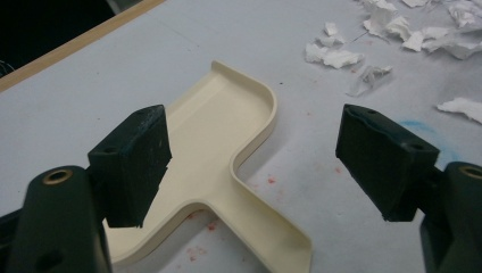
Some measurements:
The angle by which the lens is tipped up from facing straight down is 37 deg.
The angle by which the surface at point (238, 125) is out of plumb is 87 deg.
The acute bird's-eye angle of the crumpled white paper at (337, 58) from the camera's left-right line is 34 deg.
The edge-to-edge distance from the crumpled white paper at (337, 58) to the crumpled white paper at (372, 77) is 1 cm.
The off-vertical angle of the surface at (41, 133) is 90 deg.
